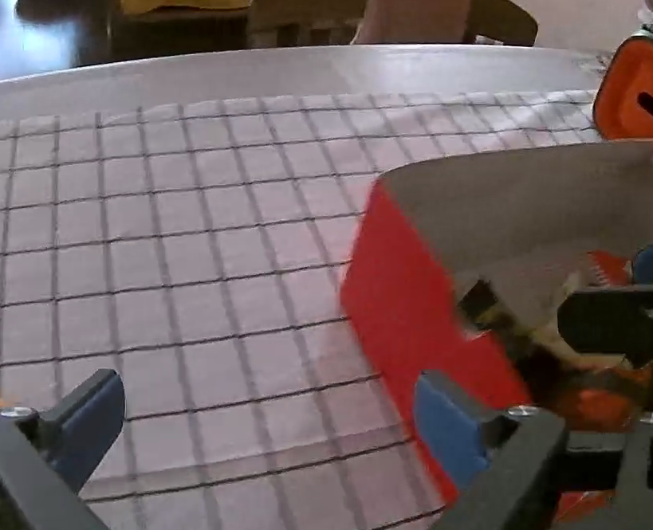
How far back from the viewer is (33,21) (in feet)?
7.08

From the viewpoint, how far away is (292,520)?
30.9 centimetres

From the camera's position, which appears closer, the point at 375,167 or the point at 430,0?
the point at 375,167

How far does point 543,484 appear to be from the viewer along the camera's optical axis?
8.2 cm

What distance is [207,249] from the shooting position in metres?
0.43

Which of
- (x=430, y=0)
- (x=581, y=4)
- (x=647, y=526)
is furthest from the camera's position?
(x=581, y=4)

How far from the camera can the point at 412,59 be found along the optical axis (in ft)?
2.22

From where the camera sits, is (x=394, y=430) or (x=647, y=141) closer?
(x=394, y=430)

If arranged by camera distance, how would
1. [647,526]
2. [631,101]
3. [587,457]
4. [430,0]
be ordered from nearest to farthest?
[647,526], [587,457], [631,101], [430,0]

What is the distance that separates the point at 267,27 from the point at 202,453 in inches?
24.70

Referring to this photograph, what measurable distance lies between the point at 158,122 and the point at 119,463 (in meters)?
0.32

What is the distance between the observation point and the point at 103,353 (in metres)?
0.35

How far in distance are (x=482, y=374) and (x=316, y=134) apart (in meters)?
0.33

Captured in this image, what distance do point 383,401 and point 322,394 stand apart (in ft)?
0.13

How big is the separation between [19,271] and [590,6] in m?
1.19

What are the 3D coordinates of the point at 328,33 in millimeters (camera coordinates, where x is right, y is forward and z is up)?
(7, 845, 344)

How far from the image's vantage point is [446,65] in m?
0.68

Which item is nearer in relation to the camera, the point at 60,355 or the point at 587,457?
the point at 587,457

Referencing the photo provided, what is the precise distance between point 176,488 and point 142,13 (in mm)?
1909

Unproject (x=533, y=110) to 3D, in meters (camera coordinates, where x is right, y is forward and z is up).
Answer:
(0.242, 0.648, 0.175)

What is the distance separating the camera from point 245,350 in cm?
37.7

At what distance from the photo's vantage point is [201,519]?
29.8 cm

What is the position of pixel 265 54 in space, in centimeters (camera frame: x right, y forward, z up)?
(-6.4, 63.0, 23.2)
